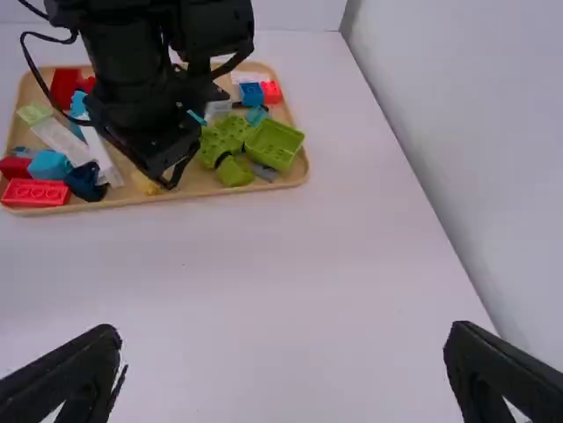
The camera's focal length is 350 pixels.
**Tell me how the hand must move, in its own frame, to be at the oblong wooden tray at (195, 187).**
Left: 114 mm / down: 89 mm / forward: 346 mm

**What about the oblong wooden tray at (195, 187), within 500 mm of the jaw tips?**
Yes

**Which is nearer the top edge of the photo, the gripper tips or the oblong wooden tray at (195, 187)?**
The oblong wooden tray at (195, 187)

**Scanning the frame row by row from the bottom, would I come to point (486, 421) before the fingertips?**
Yes

